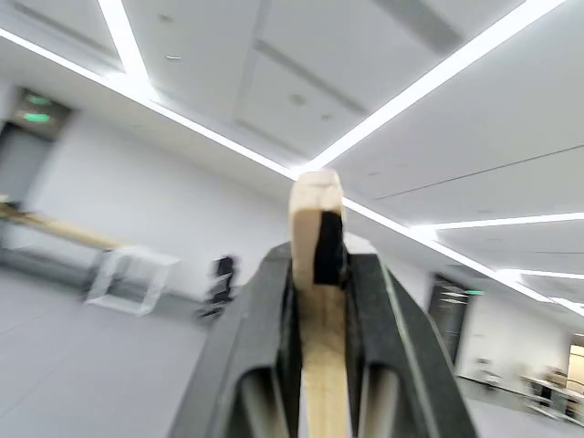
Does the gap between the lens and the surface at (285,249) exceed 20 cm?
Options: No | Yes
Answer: No
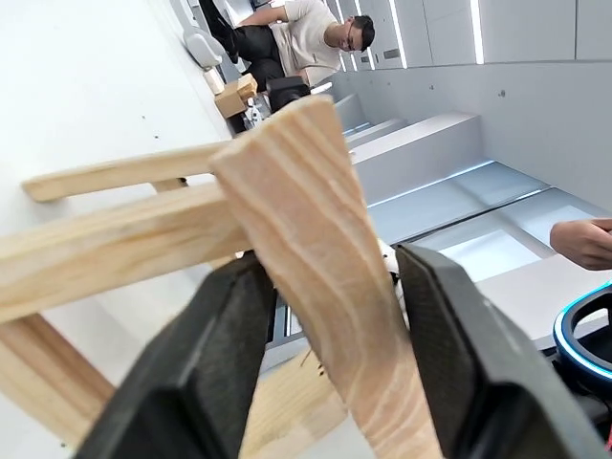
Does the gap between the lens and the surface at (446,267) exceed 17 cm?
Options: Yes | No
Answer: No
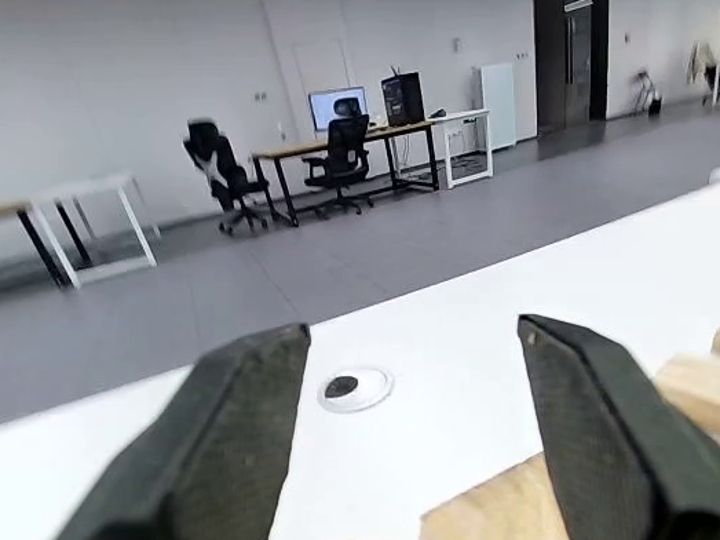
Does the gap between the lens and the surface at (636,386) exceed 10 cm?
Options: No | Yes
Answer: No
